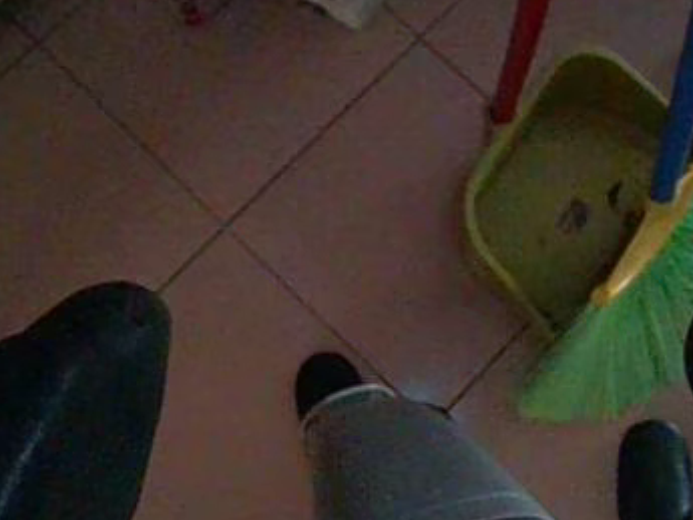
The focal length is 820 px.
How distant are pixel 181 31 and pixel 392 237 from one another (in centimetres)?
31.2

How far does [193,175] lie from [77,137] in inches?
5.01

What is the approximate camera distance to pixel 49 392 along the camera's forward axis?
0.070 m

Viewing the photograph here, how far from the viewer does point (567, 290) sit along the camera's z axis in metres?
0.794

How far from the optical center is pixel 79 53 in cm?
86.1

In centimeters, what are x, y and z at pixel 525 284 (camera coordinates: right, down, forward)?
(17.4, 2.4, 79.5)

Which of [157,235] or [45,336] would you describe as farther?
[157,235]

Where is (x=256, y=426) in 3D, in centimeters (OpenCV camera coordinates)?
(-8.6, 16.0, 78.2)

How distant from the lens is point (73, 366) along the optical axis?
0.075 metres

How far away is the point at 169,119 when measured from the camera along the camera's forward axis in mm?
846

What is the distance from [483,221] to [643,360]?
0.203 metres

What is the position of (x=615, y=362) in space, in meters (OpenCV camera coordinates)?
(0.254, 0.097, 0.764)

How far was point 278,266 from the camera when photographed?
81.4 centimetres

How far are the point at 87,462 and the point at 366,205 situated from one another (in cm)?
75.4

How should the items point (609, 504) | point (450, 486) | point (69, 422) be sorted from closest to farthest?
point (69, 422), point (450, 486), point (609, 504)

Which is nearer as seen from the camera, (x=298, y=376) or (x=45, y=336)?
(x=45, y=336)

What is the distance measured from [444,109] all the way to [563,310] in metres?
0.236

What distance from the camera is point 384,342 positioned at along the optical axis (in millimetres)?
797

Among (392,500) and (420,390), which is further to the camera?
(420,390)

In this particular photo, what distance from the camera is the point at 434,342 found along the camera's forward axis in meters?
0.796

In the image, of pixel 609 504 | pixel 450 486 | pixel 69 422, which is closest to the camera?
pixel 69 422

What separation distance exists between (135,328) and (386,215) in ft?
2.420

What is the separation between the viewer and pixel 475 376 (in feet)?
2.591
